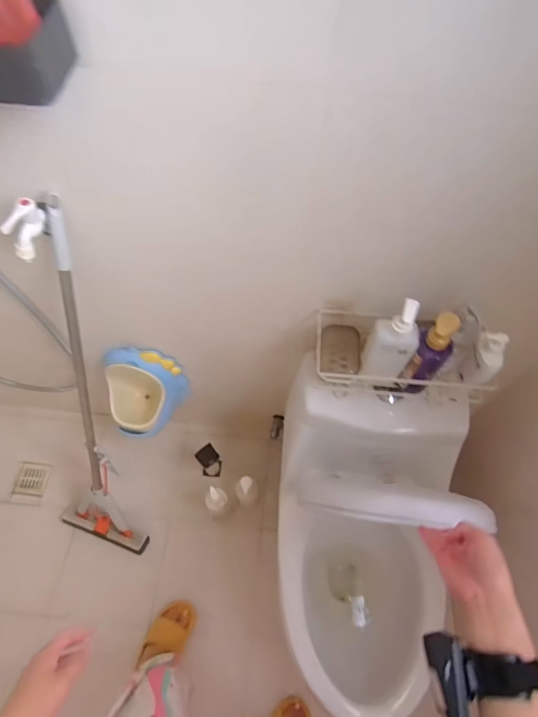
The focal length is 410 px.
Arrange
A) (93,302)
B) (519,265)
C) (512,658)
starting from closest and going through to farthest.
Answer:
(512,658) < (519,265) < (93,302)

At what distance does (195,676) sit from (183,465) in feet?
1.859

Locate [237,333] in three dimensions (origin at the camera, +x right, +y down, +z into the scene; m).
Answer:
(-0.095, -0.074, 1.237)

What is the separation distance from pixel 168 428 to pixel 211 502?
1.003 ft

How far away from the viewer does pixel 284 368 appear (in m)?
1.259

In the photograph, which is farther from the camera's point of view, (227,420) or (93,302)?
(227,420)

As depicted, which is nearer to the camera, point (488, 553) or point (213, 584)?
point (488, 553)

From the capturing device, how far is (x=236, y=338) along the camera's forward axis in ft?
4.116

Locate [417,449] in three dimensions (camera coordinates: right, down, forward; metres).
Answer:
(0.332, 0.204, 0.926)

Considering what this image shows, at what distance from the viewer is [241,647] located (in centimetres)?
116.4

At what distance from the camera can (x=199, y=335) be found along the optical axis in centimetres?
124.9

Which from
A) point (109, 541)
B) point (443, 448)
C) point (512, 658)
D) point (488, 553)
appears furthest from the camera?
point (109, 541)

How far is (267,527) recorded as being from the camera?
4.248 ft

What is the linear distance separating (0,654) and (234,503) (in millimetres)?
721

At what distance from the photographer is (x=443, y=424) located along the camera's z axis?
877 mm

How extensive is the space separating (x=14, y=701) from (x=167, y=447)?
3.036ft

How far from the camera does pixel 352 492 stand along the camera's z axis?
38.79 inches

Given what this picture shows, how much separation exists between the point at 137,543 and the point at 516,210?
4.045 feet

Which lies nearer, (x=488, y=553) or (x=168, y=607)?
(x=488, y=553)

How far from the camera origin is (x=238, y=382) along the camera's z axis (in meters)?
1.316

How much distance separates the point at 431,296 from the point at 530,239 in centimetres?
22.2

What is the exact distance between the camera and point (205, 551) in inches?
50.13

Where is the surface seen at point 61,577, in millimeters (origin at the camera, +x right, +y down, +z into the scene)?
(-579, 614, 1154)
